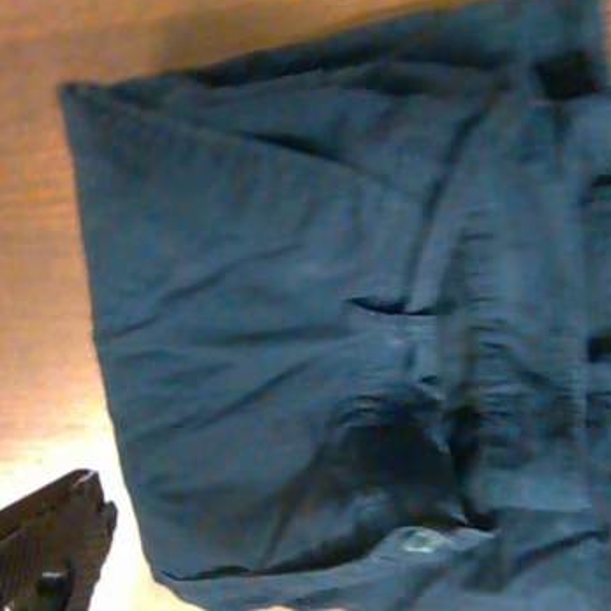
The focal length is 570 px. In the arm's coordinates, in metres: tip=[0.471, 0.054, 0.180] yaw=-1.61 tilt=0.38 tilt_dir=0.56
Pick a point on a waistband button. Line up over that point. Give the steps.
Waistband button: pixel (419, 541)
Spot straight below the gripper: (442, 331)
Error right in the image: about -0.005 m
Error up in the image: about -0.079 m
Image right, in the arm's axes = (cos(yaw), sin(yaw)) = (cos(-1.61), sin(-1.61)) = (-0.039, -0.999)
Image up, in the arm's axes = (-sin(yaw), cos(yaw)) = (0.999, -0.039)
Move = error right * image right + error up * image up = -0.005 * (-0.039, -0.999) + (-0.079) * (0.999, -0.039) = (-0.079, 0.008) m
New position = tip + move = (0.471, 0.054) + (-0.079, 0.008) = (0.392, 0.062) m
Distance to move = sqrt((-0.079)^2 + 0.008^2) = 0.079 m
Already lined up (within 0.02 m)? 0.079 >= 0.02, so no
